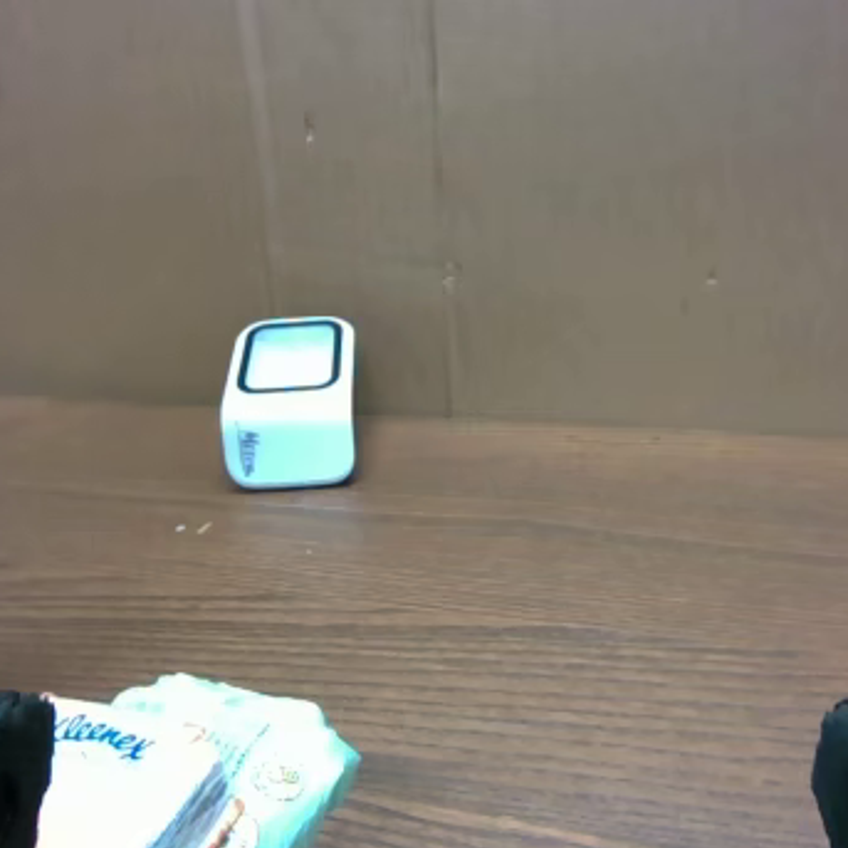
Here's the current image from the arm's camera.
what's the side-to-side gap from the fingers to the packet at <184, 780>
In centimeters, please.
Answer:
5.3 centimeters to the left to line up with the packet at <184, 780>.
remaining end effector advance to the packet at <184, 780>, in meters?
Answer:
The packet at <184, 780> is 0.051 meters ahead.
